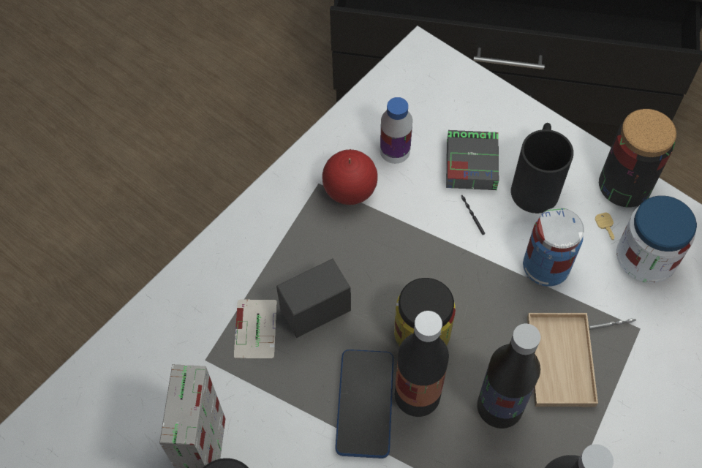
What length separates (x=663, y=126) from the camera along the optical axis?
1307 mm

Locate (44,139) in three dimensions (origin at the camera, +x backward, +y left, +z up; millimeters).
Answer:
(-2619, 820, 254)

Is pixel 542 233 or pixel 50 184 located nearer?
pixel 542 233

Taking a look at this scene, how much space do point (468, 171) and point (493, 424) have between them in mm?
373

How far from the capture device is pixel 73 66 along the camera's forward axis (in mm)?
2738

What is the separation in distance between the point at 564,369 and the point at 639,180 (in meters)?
0.283

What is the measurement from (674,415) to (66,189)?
1.761 meters

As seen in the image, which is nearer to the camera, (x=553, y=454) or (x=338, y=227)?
(x=553, y=454)

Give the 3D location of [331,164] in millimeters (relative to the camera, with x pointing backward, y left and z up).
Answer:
(-1374, 27, 98)

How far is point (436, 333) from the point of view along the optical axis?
1.070 meters

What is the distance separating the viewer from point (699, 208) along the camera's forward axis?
1412 millimetres

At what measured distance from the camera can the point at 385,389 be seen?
1273 mm

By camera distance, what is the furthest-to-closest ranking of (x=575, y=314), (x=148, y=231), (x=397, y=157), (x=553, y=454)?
1. (x=148, y=231)
2. (x=397, y=157)
3. (x=575, y=314)
4. (x=553, y=454)

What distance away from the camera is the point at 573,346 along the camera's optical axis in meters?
1.306

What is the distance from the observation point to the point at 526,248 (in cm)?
133.6

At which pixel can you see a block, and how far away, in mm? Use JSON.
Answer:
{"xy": [314, 297], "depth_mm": 1264}

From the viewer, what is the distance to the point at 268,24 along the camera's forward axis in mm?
2806

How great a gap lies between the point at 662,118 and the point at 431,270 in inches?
14.68

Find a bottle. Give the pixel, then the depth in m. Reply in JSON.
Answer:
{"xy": [510, 379], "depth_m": 1.122}
